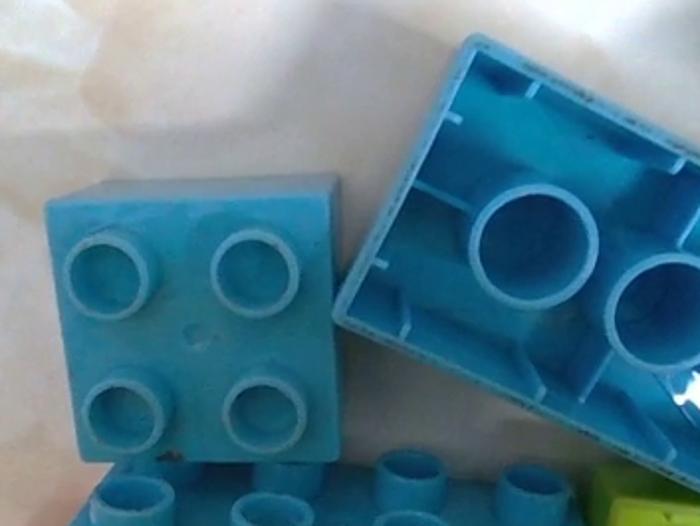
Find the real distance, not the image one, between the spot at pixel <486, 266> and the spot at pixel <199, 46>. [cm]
4.6 cm
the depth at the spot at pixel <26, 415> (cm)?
11.1 cm
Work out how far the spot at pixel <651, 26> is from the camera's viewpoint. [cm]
9.7 cm
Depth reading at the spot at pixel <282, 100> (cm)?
10.0 cm
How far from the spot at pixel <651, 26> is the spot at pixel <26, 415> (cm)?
9.9 cm
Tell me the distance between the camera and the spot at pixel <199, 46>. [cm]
10.0 cm
